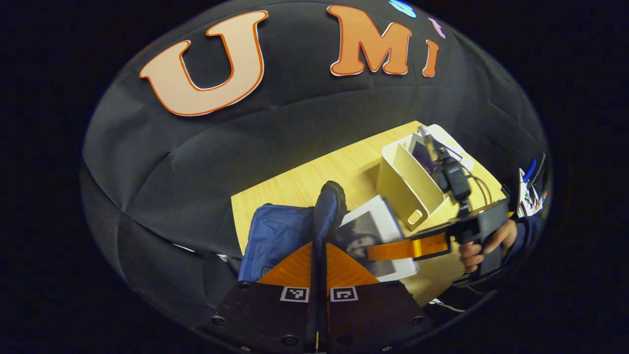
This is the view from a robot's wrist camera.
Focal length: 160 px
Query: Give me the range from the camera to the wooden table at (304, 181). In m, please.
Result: 0.643 metres
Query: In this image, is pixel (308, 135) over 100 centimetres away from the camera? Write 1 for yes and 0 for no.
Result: 0
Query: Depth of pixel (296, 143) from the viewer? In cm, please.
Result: 55.8 centimetres
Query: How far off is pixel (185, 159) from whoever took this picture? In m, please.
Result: 0.374 metres
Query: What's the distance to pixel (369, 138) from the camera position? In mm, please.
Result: 750 millimetres
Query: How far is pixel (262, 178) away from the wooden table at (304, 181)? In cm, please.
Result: 18.5 centimetres
